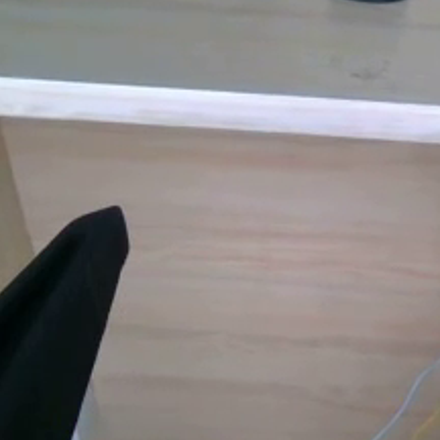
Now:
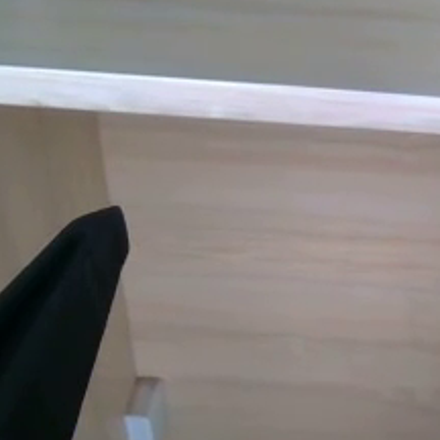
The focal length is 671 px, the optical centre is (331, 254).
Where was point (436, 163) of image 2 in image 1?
[339, 159]
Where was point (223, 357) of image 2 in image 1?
[147, 354]
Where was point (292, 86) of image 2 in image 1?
[16, 75]
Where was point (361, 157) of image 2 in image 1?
[263, 153]
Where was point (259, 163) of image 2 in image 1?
[162, 160]
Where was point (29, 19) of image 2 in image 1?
out of view
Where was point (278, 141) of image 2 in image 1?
[180, 137]
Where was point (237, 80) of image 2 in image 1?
out of view
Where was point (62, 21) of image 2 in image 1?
out of view
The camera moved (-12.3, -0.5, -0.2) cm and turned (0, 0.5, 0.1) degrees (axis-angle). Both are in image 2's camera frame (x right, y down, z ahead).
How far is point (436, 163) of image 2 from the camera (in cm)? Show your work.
In image 1: (339, 159)
Lens distortion: small
Corrected for the turn = (339, 159) rotated by (0, -0.5, -0.1) degrees = (333, 159)
Parallax in x = 333 − 436 = -103 px
Pixels from centre = 333 − 331 = 2 px
Depth = (focal length × move right − pixels from centre × move ahead) / parallax = (671 × (-12.3) − 2 × (-0.2)) / (-103) = (-8253.3 − (-0.4)) / (-103) = -8252.9 / (-103) = 80.1 cm
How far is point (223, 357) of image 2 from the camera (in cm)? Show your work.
In image 1: (147, 354)
Lens distortion: small
Corrected for the turn = (147, 354) rotated by (0, -0.5, -0.1) degrees = (141, 355)
Parallax in x = 141 − 223 = -82 px
Pixels from centre = 141 − 331 = -190 px
Depth = (focal length × move right − pixels from centre × move ahead) / parallax = (671 × (-12.3) − (-190) × (-0.2)) / (-82) = (-8253.3 − 38) / (-82) = -8291.3 / (-82) = 101.1 cm
